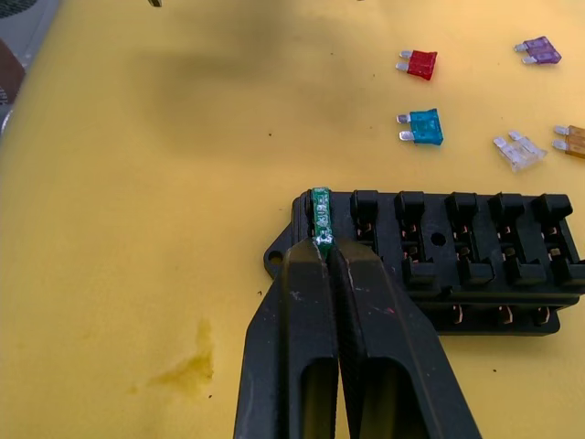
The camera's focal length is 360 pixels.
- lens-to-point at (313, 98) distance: 18.1 centimetres
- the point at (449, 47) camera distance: 20.7 centimetres
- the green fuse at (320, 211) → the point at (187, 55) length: 12.8 centimetres
